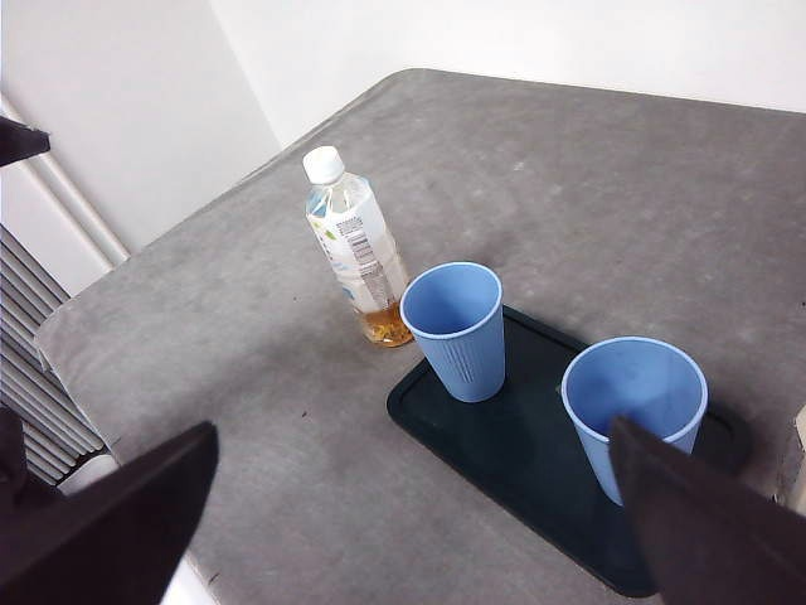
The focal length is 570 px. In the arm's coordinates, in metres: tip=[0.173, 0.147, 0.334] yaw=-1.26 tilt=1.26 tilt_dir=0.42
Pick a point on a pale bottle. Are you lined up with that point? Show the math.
Pale bottle: pixel (355, 252)
Where the gripper would land if it went straight down: below the picture
Error right in the picture ~ -0.103 m
Error up in the picture ~ 0.322 m
Picture right, in the arm's axes = (cos(yaw), sin(yaw)) = (cos(-1.26), sin(-1.26)) = (0.306, -0.952)
Picture up, in the arm's axes = (-sin(yaw), cos(yaw)) = (0.952, 0.306)
Move = error right * picture right + error up * picture up = -0.103 * (0.306, -0.952) + 0.322 * (0.952, 0.306) = (0.275, 0.197) m
Goal = tip + move = (0.173, 0.147) + (0.275, 0.197) = (0.448, 0.344) m
Length of the move = sqrt(0.275**2 + 0.197**2) = 0.338 m
Lined up (within 0.02 m)? 0.338 >= 0.02, so no
